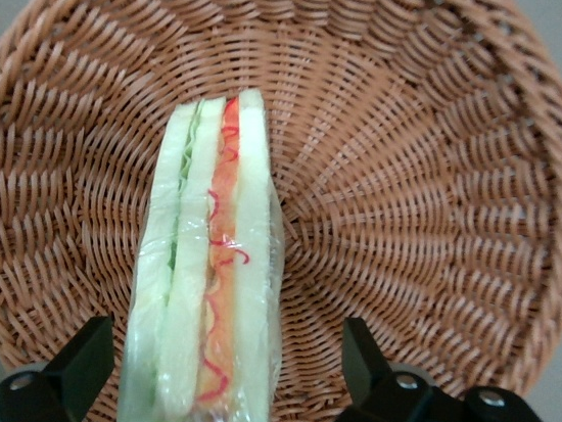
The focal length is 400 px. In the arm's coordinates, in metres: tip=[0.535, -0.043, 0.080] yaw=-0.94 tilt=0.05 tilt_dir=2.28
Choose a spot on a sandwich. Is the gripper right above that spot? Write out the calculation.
Sandwich: at (206, 274)
Spot straight below the gripper: (230, 324)
Error right in the picture ≈ -0.005 m
Error up in the picture ≈ 0.029 m
Picture right, in the arm's axes = (cos(yaw), sin(yaw)) = (cos(-0.94), sin(-0.94)) = (0.590, -0.808)
Picture up, in the arm's axes = (-sin(yaw), cos(yaw)) = (0.808, 0.590)
Move = error right × picture right + error up × picture up = -0.005 × (0.590, -0.808) + 0.029 × (0.808, 0.590) = (0.020, 0.021) m
Goal = tip + move = (0.535, -0.043) + (0.020, 0.021) = (0.555, -0.022) m
Distance to move = √(0.020² + 0.021²) = 0.029 m
Lined up (within 0.02 m)? 0.029 ≥ 0.02, so no
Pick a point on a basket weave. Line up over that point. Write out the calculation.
Basket weave: at (411, 202)
Spot straight below the gripper: (230, 324)
Error right in the picture ≈ 0.091 m
Error up in the picture ≈ 0.040 m
Picture right, in the arm's axes = (cos(yaw), sin(yaw)) = (cos(-0.94), sin(-0.94)) = (0.590, -0.808)
Picture up, in the arm's axes = (-sin(yaw), cos(yaw)) = (0.808, 0.590)
Move = error right × picture right + error up × picture up = 0.091 × (0.590, -0.808) + 0.040 × (0.808, 0.590) = (0.086, -0.050) m
Goal = tip + move = (0.535, -0.043) + (0.086, -0.050) = (0.621, -0.093) m
Distance to move = √(0.086² + (-0.050)²) = 0.099 m
Lined up already (within 0.02 m)? 0.099 ≥ 0.02, so no
